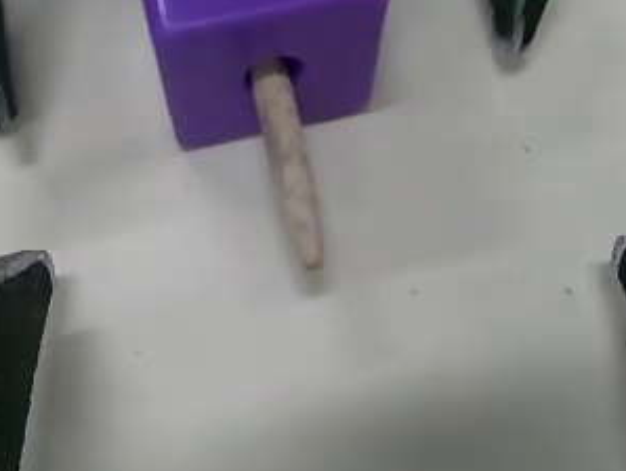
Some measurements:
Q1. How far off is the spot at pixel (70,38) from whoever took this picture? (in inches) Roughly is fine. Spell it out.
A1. Five inches.

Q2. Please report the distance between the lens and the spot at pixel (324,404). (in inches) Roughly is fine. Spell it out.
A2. Four inches.

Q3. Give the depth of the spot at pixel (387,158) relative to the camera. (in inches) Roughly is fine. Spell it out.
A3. Five inches.

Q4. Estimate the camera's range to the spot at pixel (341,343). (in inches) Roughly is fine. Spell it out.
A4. Four inches.

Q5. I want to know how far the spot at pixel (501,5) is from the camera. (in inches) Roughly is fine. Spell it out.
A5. Four inches.

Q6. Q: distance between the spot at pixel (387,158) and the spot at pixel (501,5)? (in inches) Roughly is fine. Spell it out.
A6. One inch.

